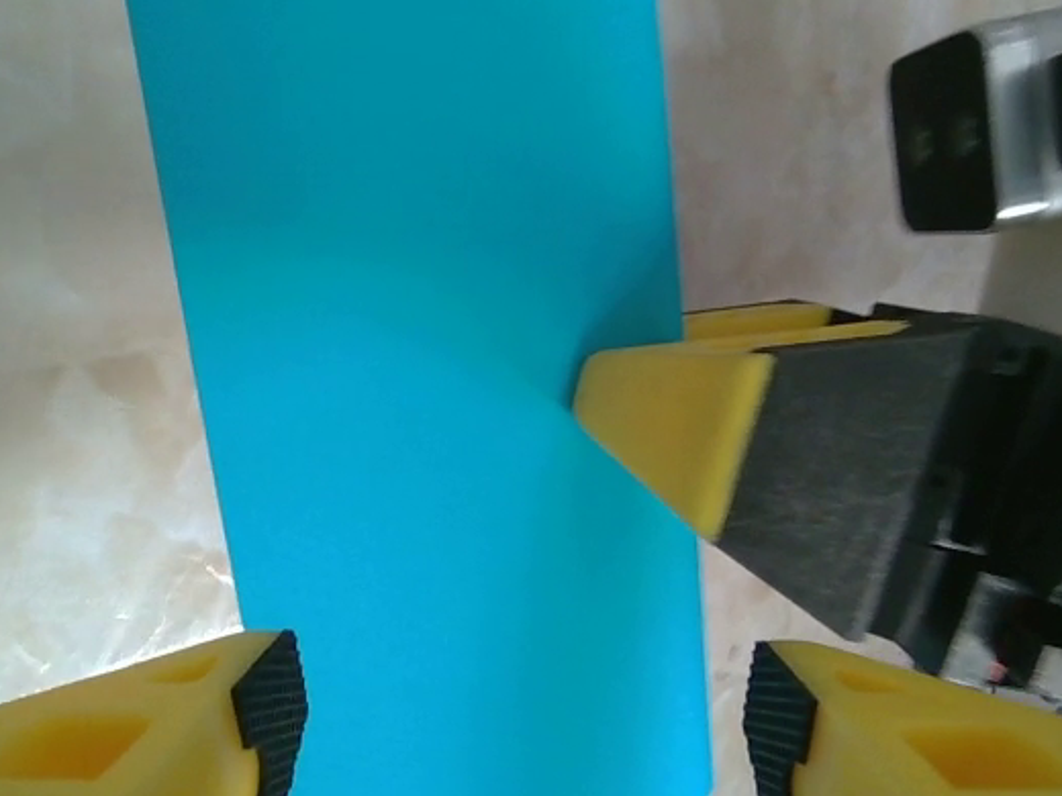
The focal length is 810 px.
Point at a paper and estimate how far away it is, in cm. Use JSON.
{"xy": [403, 84], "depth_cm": 14.9}
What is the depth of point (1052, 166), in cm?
15.6
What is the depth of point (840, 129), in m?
0.312
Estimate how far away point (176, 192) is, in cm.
12.8
